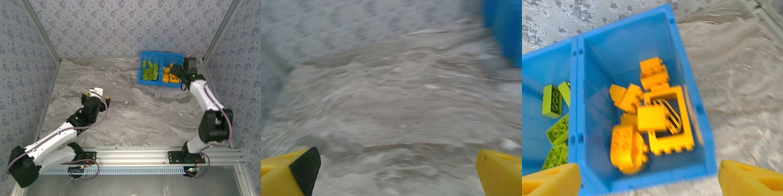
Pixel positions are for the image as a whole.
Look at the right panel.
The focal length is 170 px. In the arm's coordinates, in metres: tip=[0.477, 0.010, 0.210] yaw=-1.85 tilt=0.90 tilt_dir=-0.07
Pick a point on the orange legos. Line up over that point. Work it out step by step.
Orange legos: at (651, 117)
Spot straight below the gripper: (677, 177)
Error right in the image ≈ -0.027 m
Error up in the image ≈ 0.077 m
Image right, in the arm's axes = (cos(yaw), sin(yaw)) = (cos(-1.85), sin(-1.85)) = (-0.276, -0.961)
Image up, in the arm's axes = (-sin(yaw), cos(yaw)) = (0.961, -0.276)
Move = error right × image right + error up × image up = -0.027 × (-0.276, -0.961) + 0.077 × (0.961, -0.276) = (0.081, 0.005) m
Target = tip + move = (0.477, 0.010) + (0.081, 0.005) = (0.558, 0.015) m
Length of the move = √(0.081² + 0.005²) = 0.081 m
Lined up already (within 0.02 m)? 0.081 ≥ 0.02, so no
